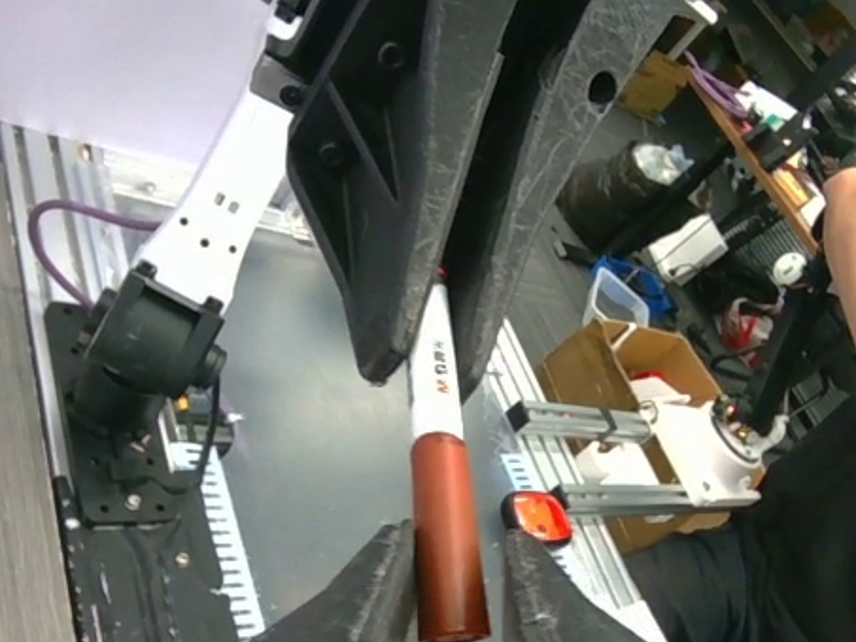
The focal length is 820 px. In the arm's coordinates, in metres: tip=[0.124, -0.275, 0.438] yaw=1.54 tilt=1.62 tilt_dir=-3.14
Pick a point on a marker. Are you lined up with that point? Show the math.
Marker: pixel (454, 620)
Where the gripper would land if lowered vertically: (454, 535)
Error right in the picture ~ -0.001 m
Error up in the picture ~ -0.020 m
Picture right, in the arm's axes = (cos(yaw), sin(yaw)) = (cos(1.54), sin(1.54)) = (0.031, 1.000)
Picture up, in the arm's axes = (-sin(yaw), cos(yaw)) = (-1.000, 0.031)
Move = error right * picture right + error up * picture up = -0.001 * (0.031, 1.000) + (-0.020) * (-1.000, 0.031) = (0.020, -0.002) m
Target = tip + move = (0.124, -0.275) + (0.020, -0.002) = (0.144, -0.277) m
Length of the move = sqrt(0.020**2 + (-0.002)**2) = 0.02010 m
Lined up (within 0.02 m)? 0.02010 >= 0.02, so no
